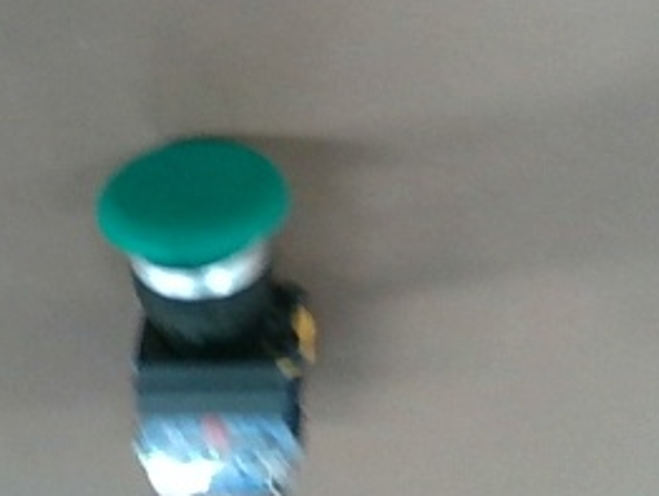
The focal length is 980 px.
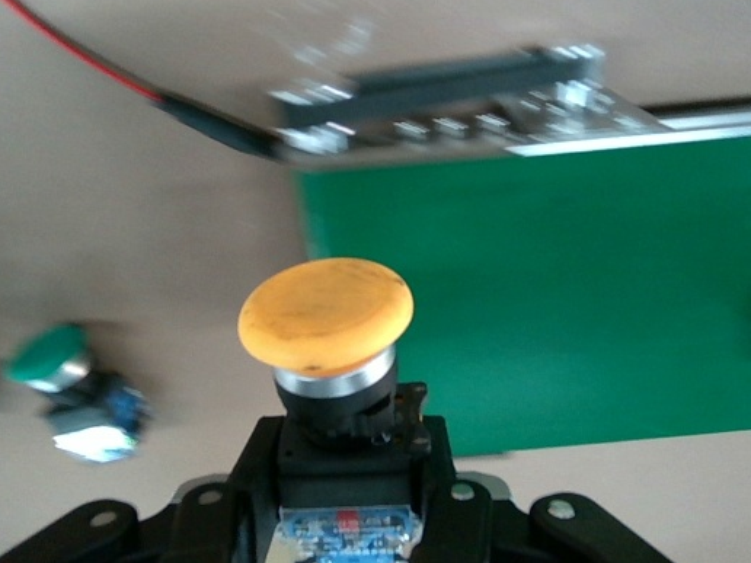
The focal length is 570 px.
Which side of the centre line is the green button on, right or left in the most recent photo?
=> left
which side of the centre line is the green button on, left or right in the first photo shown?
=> left
